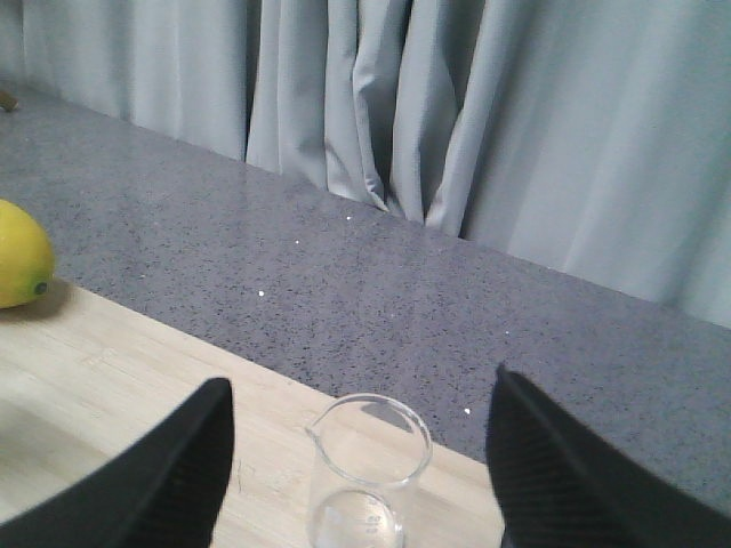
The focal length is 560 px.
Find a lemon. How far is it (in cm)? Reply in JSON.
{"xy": [26, 251], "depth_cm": 33.4}
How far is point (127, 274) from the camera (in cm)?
44.2
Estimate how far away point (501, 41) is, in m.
0.51
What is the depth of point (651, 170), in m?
0.50
